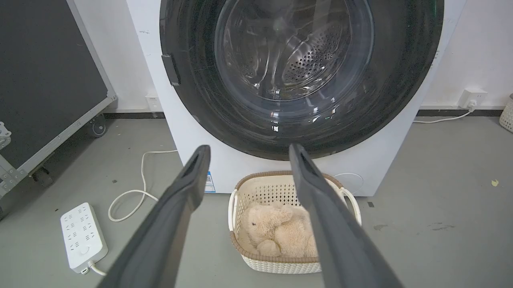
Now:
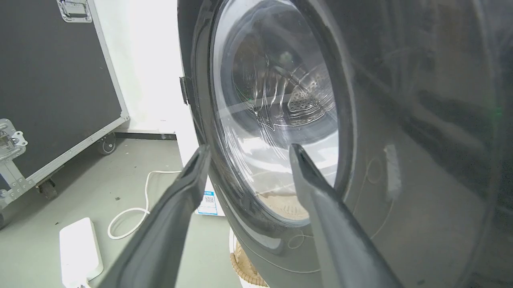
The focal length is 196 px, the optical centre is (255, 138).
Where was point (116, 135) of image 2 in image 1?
[105, 115]
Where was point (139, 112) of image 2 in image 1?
[126, 91]
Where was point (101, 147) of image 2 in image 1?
[92, 129]
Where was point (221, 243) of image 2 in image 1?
[221, 221]
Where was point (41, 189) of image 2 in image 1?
[35, 177]
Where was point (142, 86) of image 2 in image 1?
[126, 62]
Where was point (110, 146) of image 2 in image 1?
[100, 128]
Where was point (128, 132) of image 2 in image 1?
[117, 112]
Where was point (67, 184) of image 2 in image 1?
[62, 169]
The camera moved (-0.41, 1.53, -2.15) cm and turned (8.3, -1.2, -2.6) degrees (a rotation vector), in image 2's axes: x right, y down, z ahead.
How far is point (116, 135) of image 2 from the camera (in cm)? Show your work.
In image 1: (105, 115)
Lens distortion: small
Corrected for the turn = (105, 115) rotated by (-8.3, 1.2, 2.6) degrees = (113, 137)
Parallax in x = 113 - 116 = -3 px, too small to triangulate
Estimated depth ≈ 124.3 cm
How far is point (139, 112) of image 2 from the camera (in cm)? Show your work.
In image 1: (126, 91)
Lens distortion: small
Corrected for the turn = (126, 91) rotated by (-8.3, 1.2, 2.6) degrees = (137, 115)
Parallax in y = 115 - 112 = 3 px, too small to triangulate
Estimated depth ≈ 114.1 cm
